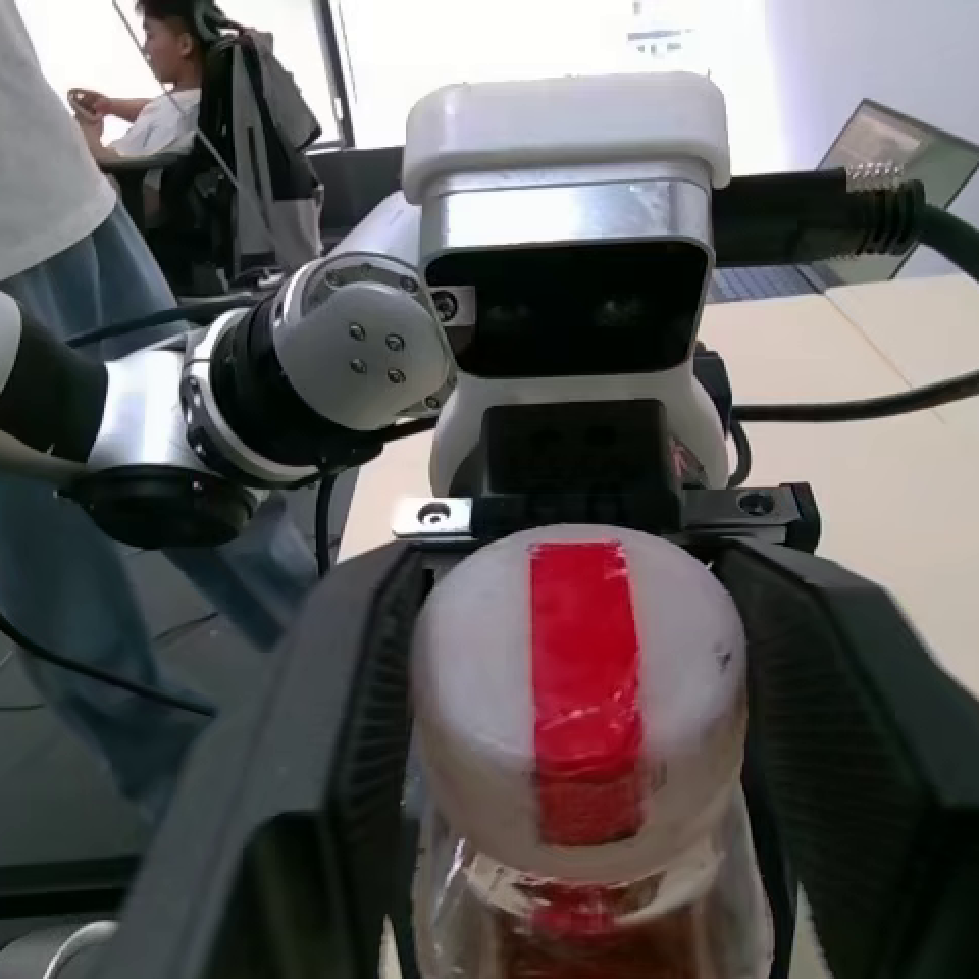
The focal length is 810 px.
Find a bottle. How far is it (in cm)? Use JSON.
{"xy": [588, 851], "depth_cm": 7.9}
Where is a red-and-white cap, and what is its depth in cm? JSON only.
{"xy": [578, 651], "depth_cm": 8.2}
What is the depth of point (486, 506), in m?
0.144
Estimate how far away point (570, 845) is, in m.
0.079
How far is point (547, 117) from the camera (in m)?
0.106
